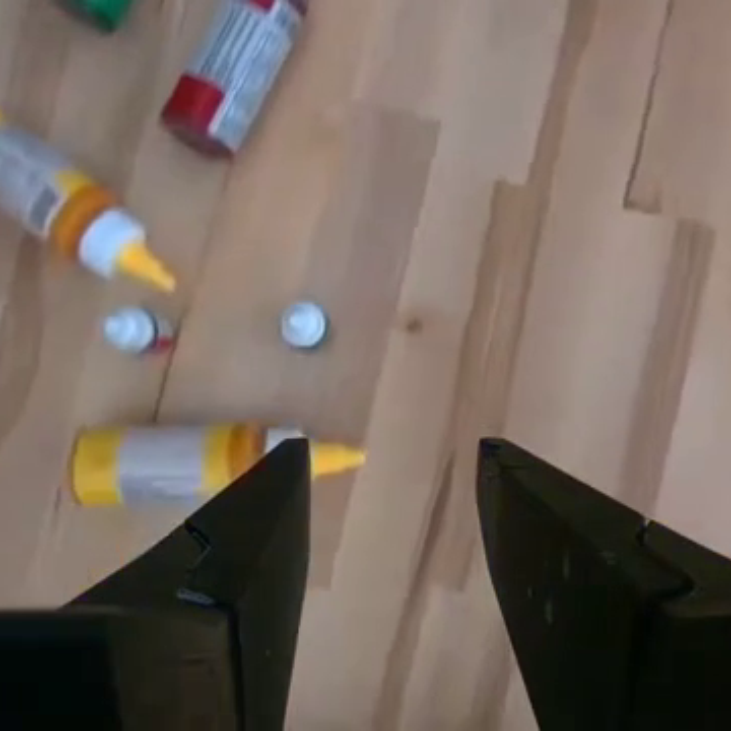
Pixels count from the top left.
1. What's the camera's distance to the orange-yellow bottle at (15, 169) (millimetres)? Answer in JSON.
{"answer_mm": 274}
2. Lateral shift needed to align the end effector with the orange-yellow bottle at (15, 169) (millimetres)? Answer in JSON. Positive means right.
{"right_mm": -147}
